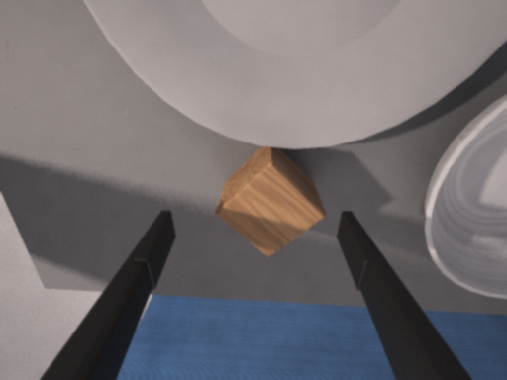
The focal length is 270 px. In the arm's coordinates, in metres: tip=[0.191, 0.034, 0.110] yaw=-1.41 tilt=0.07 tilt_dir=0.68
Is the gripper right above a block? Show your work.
Block: at (269, 201)
Spot straight below the gripper: (256, 212)
Offset right in the picture ≈ 0.007 m
Offset up in the picture ≈ 0.008 m
Picture right, in the arm's axes = (cos(yaw), sin(yaw)) = (cos(-1.41), sin(-1.41)) = (0.160, -0.987)
Picture up, in the arm's axes = (-sin(yaw), cos(yaw)) = (0.987, 0.160)
Move = offset right × picture right + offset up × picture up = 0.007 × (0.160, -0.987) + 0.008 × (0.987, 0.160) = (0.009, -0.006) m
New position = tip + move = (0.191, 0.034) + (0.009, -0.006) = (0.200, 0.028) m
Distance to move = √(0.009² + (-0.006)²) = 0.011 m
Lined up (within 0.02 m)? 0.011 < 0.02, so yes
